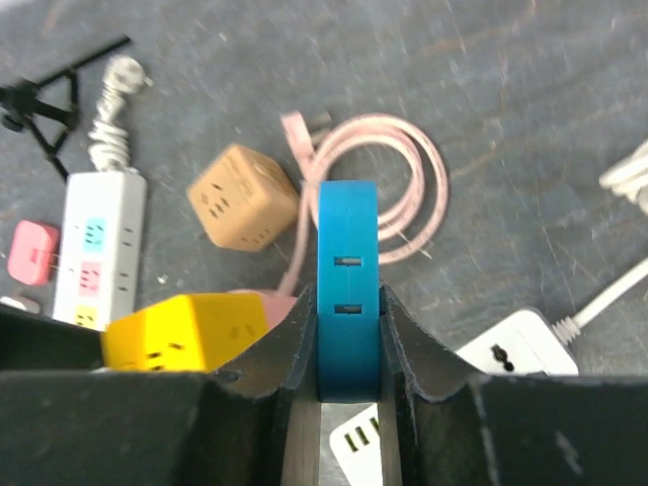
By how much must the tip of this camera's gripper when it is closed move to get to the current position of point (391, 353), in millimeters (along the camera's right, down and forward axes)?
(5, 5, -60)

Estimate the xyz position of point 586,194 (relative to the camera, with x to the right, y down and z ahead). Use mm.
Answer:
(161, -30, 256)

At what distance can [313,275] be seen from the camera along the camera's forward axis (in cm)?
34.2

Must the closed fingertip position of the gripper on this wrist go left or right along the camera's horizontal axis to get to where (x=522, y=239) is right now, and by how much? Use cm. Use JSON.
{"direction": "right", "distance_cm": 11.8}

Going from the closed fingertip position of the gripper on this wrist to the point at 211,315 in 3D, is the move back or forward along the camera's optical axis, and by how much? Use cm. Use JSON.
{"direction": "forward", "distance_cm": 6.0}

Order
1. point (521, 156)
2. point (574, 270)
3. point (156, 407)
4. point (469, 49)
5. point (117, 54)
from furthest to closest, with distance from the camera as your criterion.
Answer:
point (117, 54) → point (469, 49) → point (521, 156) → point (574, 270) → point (156, 407)

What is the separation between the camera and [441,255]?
296 mm

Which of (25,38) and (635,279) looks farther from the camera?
(25,38)

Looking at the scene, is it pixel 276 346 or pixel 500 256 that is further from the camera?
pixel 500 256

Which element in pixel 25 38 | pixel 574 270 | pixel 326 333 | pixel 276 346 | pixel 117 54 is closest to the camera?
pixel 276 346

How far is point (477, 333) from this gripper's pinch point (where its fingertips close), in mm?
165

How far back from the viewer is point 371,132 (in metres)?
0.32

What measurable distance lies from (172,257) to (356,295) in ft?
1.10

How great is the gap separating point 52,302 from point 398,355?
1.684 ft

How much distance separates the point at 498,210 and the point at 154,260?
0.31 m

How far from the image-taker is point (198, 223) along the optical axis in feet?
1.33

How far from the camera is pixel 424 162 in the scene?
30.8 cm

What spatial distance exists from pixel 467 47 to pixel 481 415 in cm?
32.2

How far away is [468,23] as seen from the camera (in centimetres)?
30.3

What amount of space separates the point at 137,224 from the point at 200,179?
134 millimetres

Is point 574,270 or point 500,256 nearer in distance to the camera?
point 574,270

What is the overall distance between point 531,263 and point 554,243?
0.02 meters

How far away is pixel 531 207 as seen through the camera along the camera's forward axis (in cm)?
27.1

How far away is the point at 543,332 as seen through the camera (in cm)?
23.4

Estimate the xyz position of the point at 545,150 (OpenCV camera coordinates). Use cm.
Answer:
(14.2, -5.9, 27.0)

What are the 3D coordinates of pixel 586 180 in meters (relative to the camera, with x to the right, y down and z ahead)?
(0.162, -0.038, 0.257)

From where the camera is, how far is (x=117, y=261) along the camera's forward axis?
414 millimetres
